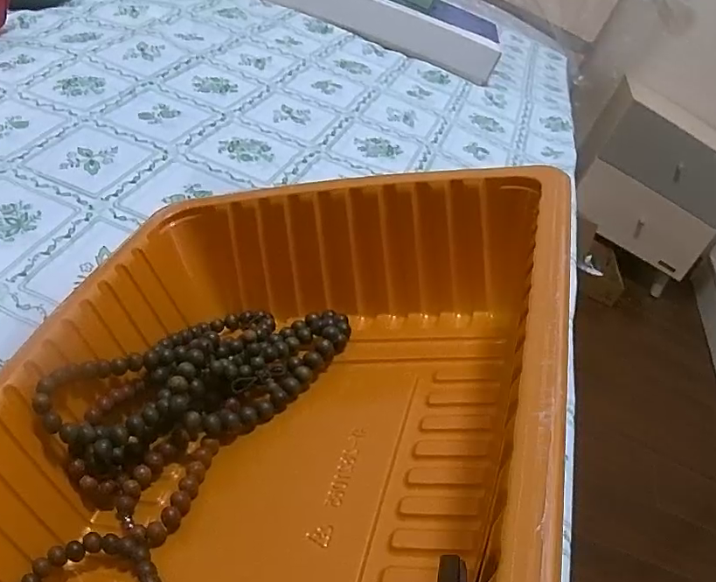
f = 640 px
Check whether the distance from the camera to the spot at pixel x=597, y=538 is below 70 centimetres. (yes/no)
No.
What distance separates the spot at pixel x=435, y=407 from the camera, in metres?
Somewhere near 0.248 metres.
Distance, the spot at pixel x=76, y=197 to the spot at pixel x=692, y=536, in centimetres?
approx 119.0 centimetres
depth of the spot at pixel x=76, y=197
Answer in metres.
Roughly 0.391 metres from the viewpoint.
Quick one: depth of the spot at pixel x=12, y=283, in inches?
Depth: 12.5 inches.
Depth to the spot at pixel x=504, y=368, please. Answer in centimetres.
About 25.8 centimetres from the camera.
